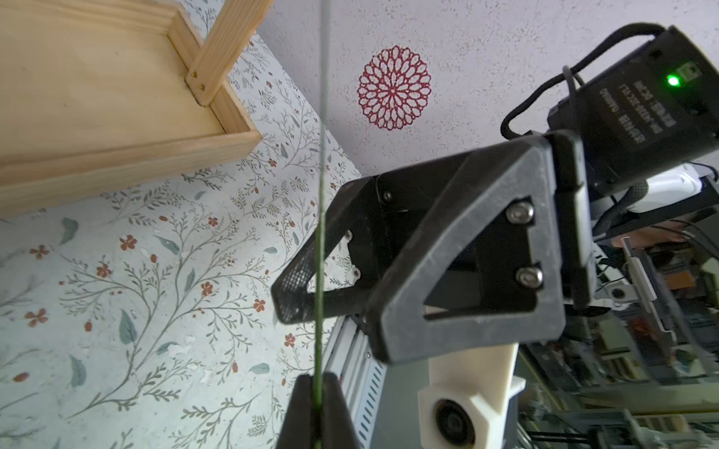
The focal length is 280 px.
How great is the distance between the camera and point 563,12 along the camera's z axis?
56.8 centimetres

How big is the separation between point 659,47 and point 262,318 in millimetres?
383

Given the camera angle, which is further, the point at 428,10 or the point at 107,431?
the point at 428,10

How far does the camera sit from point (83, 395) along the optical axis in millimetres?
200

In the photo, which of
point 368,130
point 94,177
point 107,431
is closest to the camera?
point 107,431

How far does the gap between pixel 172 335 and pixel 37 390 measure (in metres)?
0.10

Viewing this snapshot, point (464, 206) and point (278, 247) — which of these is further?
point (278, 247)

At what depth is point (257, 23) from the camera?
1.152ft

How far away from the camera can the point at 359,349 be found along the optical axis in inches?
18.21

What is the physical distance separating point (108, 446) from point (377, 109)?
708mm

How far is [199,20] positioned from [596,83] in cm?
60.7

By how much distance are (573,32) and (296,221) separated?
0.60m

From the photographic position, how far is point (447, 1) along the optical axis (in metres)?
0.59

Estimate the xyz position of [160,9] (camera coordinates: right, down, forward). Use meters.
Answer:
(-0.289, -0.294, 0.383)

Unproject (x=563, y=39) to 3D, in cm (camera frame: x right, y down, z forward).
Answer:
(37.1, -32.0, 58.4)

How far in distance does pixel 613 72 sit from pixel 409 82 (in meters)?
0.55

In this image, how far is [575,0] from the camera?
0.56 metres

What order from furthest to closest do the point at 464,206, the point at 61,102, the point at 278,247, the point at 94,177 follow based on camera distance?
1. the point at 278,247
2. the point at 61,102
3. the point at 94,177
4. the point at 464,206

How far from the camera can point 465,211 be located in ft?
0.31

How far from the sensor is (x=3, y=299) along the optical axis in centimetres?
18.5

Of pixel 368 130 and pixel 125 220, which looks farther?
pixel 368 130

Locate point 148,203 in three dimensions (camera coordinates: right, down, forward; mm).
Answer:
(-241, -23, 296)

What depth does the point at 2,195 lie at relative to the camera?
187 millimetres
